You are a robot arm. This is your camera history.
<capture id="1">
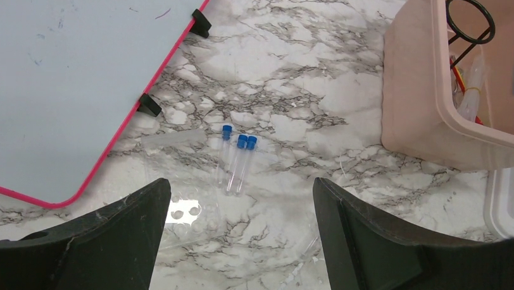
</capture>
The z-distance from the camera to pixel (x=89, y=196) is 12.5 inches.
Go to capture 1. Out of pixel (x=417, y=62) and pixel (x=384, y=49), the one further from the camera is pixel (x=384, y=49).
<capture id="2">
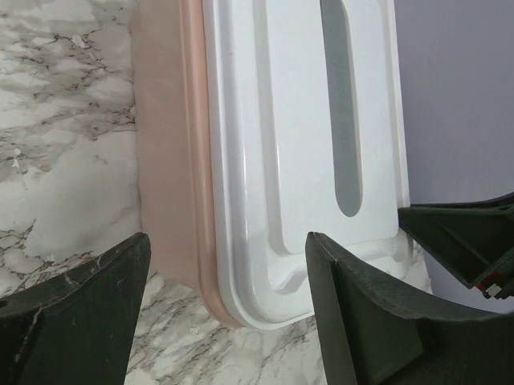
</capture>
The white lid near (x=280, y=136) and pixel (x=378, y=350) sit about 6.1 inches from each other.
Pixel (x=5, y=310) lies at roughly 2.6 inches from the camera.
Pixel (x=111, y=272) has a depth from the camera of 3.9 inches.
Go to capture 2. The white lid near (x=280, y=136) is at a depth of 8.4 inches.
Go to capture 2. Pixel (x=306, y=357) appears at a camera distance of 16.9 inches.
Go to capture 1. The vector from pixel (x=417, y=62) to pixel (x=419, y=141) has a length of 4.2 inches.
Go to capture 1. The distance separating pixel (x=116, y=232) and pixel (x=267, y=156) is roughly 11.9 inches.
